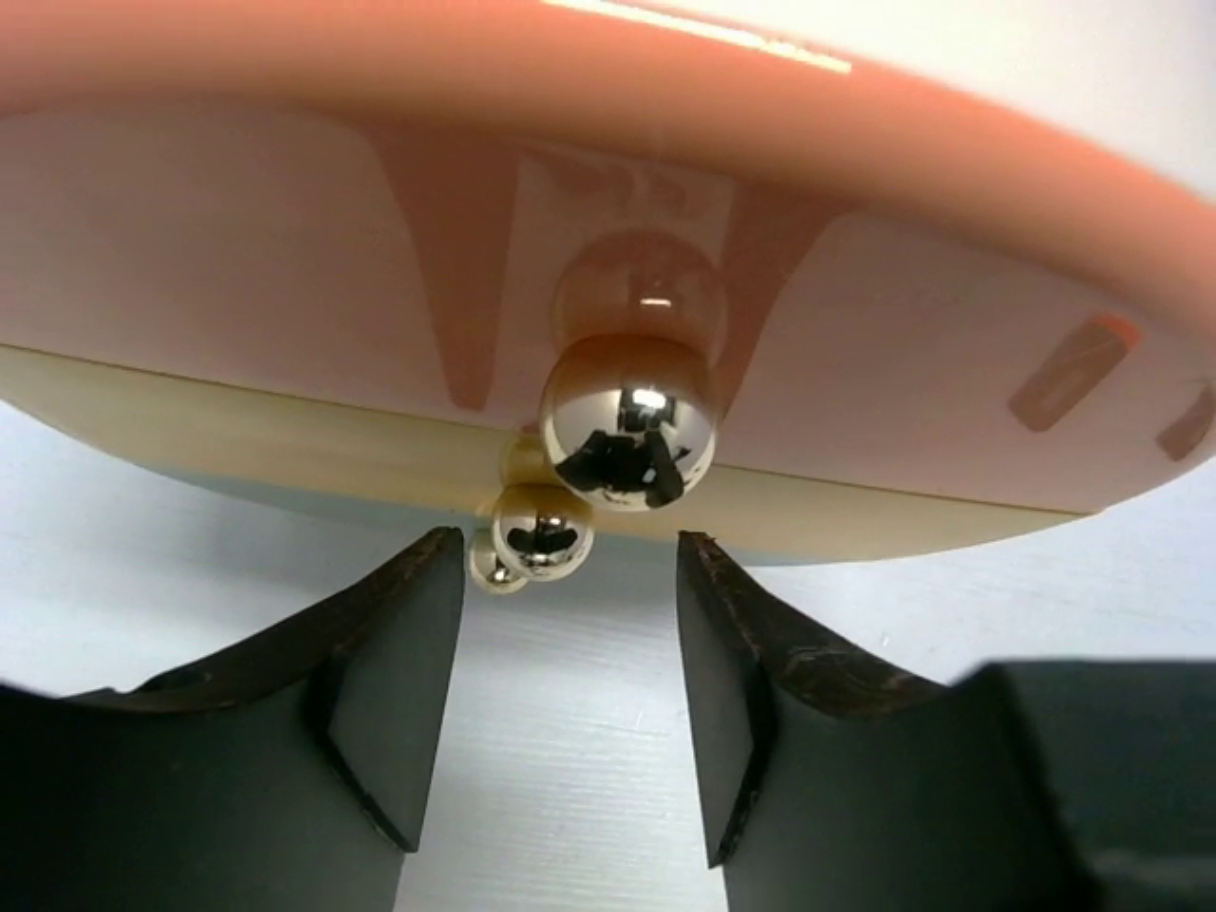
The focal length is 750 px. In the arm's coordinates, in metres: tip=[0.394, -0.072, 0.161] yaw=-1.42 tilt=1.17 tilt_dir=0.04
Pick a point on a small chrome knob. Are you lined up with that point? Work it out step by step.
Small chrome knob: at (627, 407)
Spot straight below the gripper: (566, 547)
Error right in the picture ≈ -0.007 m, after correcting for the viewing angle (in raw pixels, the point is right of the landing spot)
Error up in the picture ≈ 0.006 m
Picture right, in the arm's axes = (cos(yaw), sin(yaw)) = (cos(-1.42), sin(-1.42)) = (0.150, -0.989)
Picture up, in the arm's axes = (-sin(yaw), cos(yaw)) = (0.989, 0.150)
Move = error right * picture right + error up * picture up = -0.007 * (0.150, -0.989) + 0.006 * (0.989, 0.150) = (0.005, 0.008) m
Target = tip + move = (0.394, -0.072) + (0.005, 0.008) = (0.399, -0.064) m
Distance to move = sqrt(0.005^2 + 0.008^2) = 0.009 m
Lined up (within 0.02 m)? 0.009 < 0.02, so yes
